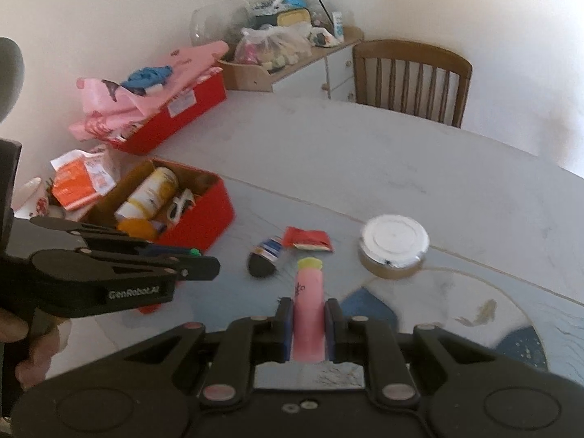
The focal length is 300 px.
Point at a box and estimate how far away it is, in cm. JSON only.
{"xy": [193, 102], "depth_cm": 62.7}
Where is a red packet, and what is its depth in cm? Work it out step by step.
Pixel: (304, 240)
Edges: (283, 236), (331, 243)
Span in the image = √((331 - 283)² + (243 - 236)²) = 49 px
Real span ≈ 5.5 cm
Depth = focal length × real span / span in the image = 300 × 5.5 / 49 = 33.7 cm
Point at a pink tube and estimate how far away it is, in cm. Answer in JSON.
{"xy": [308, 348], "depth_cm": 12.1}
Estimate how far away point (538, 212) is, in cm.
34.5
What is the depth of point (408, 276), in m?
0.309
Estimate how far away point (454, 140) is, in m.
0.477
